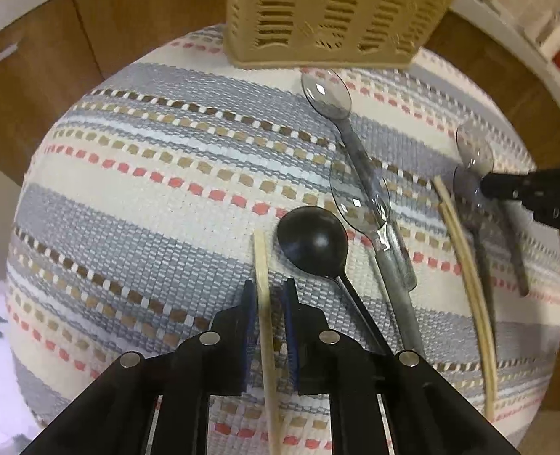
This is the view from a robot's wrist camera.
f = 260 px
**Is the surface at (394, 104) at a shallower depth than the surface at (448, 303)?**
No

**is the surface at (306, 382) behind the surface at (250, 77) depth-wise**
No

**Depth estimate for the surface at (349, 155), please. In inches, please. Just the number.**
6.2

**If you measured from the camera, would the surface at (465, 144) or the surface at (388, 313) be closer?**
surface at (388, 313)

